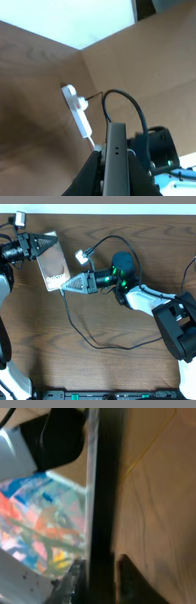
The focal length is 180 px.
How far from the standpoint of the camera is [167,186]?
0.300 metres

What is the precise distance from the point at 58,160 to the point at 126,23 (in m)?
0.759

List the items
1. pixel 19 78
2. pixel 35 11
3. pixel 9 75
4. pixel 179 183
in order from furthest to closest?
pixel 35 11
pixel 19 78
pixel 9 75
pixel 179 183

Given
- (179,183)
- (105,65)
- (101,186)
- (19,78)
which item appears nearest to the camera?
(101,186)

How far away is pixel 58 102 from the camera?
60.6 cm

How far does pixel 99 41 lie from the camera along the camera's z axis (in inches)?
40.76

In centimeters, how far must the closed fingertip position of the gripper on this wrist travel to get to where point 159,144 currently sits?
19.2

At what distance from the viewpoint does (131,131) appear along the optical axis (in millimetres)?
1064

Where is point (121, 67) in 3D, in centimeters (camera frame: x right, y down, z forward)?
(13.6, -17.5, 101.9)

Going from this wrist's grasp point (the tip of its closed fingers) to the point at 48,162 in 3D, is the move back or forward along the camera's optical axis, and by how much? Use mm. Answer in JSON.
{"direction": "forward", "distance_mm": 355}

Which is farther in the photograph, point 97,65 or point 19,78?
point 97,65

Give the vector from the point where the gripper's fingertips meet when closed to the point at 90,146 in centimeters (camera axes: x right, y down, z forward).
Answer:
(-3.7, 15.8, 60.8)

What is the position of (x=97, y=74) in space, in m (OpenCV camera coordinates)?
(0.001, -0.142, 1.068)

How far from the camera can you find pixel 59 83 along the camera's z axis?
0.672 m

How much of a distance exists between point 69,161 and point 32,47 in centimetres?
37.7

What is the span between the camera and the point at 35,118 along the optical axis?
1.537 feet

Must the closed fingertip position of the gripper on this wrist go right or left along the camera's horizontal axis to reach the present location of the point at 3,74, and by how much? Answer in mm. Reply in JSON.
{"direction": "left", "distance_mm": 224}

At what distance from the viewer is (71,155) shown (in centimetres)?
55.5

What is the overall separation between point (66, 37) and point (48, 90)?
334 mm

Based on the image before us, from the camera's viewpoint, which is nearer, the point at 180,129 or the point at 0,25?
the point at 0,25

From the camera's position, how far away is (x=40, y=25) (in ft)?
1.981

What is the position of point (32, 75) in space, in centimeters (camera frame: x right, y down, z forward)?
(-18.8, -6.4, 52.9)

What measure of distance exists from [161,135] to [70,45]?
2.540 feet

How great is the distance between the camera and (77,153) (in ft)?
1.942

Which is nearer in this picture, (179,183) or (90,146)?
(179,183)

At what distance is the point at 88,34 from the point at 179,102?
60.6cm

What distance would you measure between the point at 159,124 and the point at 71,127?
1.917 ft
